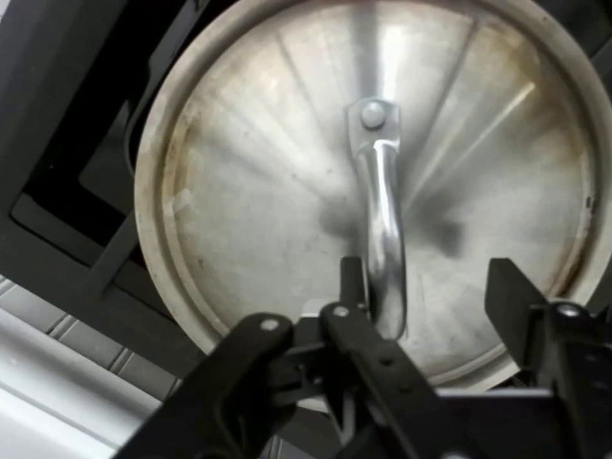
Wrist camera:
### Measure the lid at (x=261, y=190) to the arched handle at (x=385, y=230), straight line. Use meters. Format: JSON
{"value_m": 0.060}

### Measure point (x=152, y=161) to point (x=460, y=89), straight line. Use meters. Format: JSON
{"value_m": 0.118}

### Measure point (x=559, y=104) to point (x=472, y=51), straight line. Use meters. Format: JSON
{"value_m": 0.039}

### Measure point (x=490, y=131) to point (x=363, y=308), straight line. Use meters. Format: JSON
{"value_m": 0.086}

